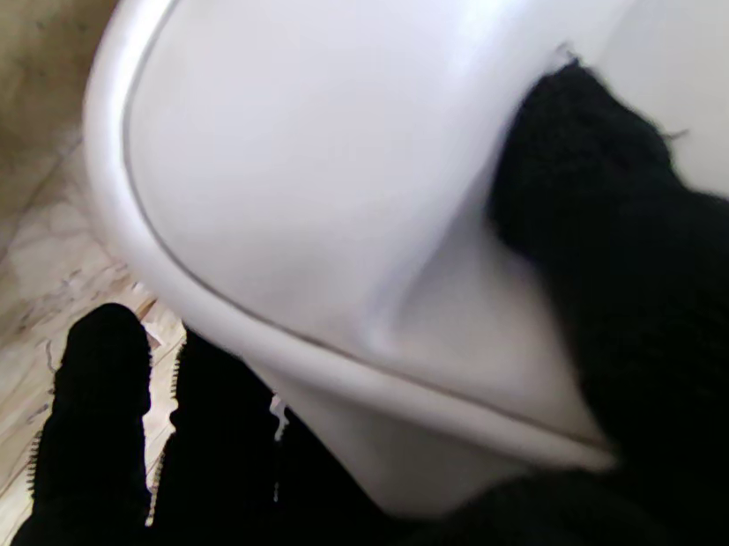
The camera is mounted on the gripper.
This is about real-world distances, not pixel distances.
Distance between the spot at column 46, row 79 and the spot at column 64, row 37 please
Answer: roughly 0.7 cm
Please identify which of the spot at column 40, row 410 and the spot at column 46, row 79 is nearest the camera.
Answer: the spot at column 46, row 79
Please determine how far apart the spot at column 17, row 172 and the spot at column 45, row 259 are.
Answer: roughly 2.4 cm
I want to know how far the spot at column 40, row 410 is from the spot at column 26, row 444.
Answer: roughly 1.3 cm
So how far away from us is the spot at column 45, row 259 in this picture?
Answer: roughly 9.2 cm
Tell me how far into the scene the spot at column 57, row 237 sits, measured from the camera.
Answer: roughly 9.2 cm
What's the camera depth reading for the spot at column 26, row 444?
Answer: roughly 12.7 cm
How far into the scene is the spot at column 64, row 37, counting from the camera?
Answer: roughly 6.9 cm
